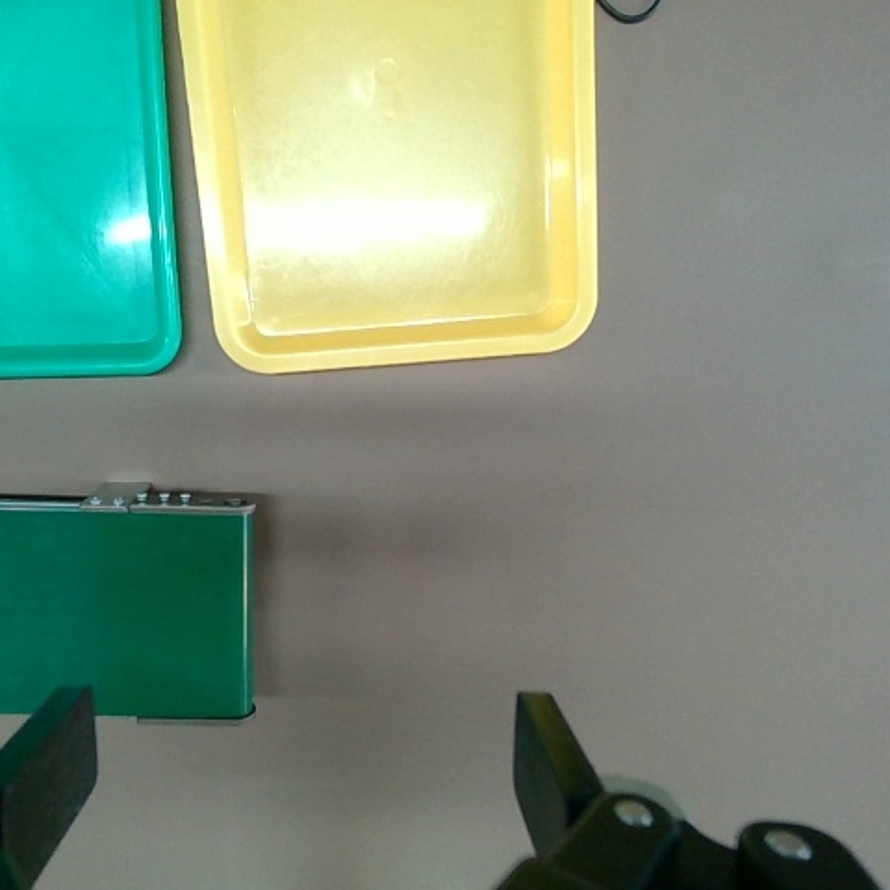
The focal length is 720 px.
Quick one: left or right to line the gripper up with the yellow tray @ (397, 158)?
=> right
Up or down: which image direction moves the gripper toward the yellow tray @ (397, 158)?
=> up
